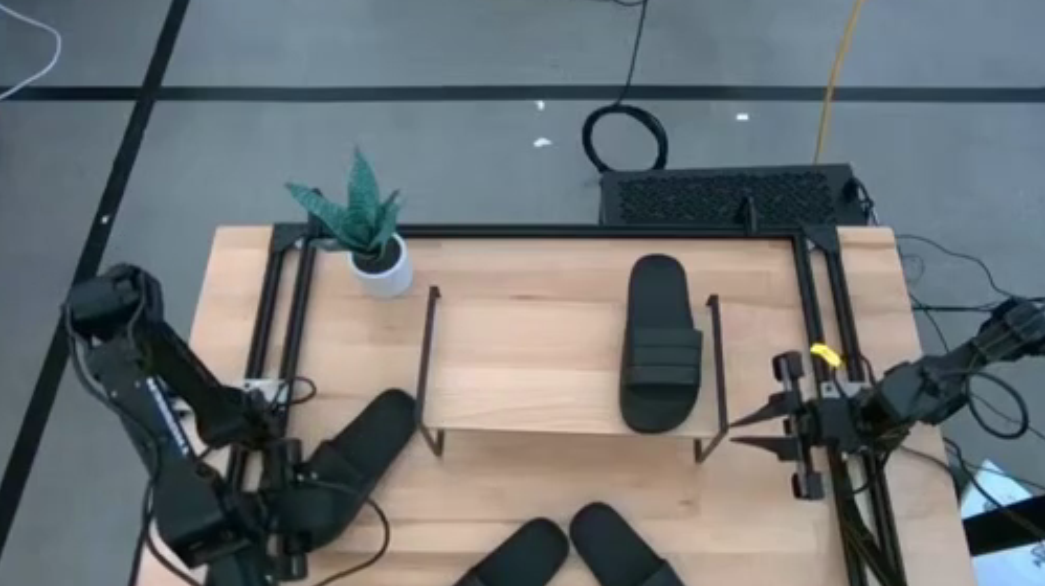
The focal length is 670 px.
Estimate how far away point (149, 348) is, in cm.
70.1
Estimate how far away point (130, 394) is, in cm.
67.0
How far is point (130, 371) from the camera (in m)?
0.667
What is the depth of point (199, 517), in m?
0.690
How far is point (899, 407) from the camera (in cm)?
72.9
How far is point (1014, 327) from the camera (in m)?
0.856
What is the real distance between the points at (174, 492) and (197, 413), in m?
0.206
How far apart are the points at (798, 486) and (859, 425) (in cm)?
10.6
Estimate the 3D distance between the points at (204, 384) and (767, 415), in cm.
70.1
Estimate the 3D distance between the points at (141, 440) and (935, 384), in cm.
84.8
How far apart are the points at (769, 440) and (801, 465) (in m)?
0.050
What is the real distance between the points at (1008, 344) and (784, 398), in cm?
31.2
